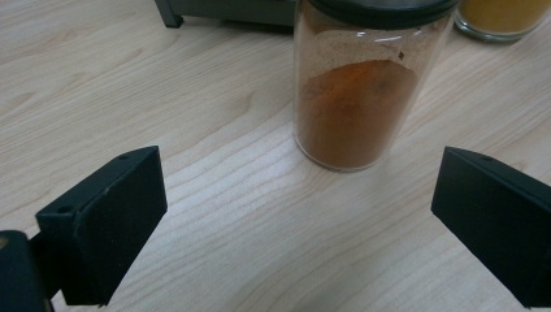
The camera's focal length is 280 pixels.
How far away does the spice jar located at (x=500, y=20) sit from the point where this was shot? In millimetres, please. Return JSON.
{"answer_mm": 204}
From the camera's point of view, which is nearer: pixel (x=85, y=57) or pixel (x=52, y=172)? Return JSON.
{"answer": "pixel (x=52, y=172)"}
Depth to pixel (x=217, y=43), please. In millimetres, please. Return JSON.
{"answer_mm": 230}
How far off is pixel (x=348, y=261) from the spice jar located at (x=500, y=20)? In millimetres, please. Return JSON.
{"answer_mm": 208}
How far into the scene is pixel (x=86, y=30), counting from the camera? In millimetres, please. Return JSON.
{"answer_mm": 241}
Is pixel (x=215, y=76) nearer to the camera than pixel (x=391, y=265), or the other way round? Return JSON.
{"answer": "pixel (x=391, y=265)"}
Are the camera and pixel (x=348, y=261) separated by more than 200 mm? Return JSON.
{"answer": false}
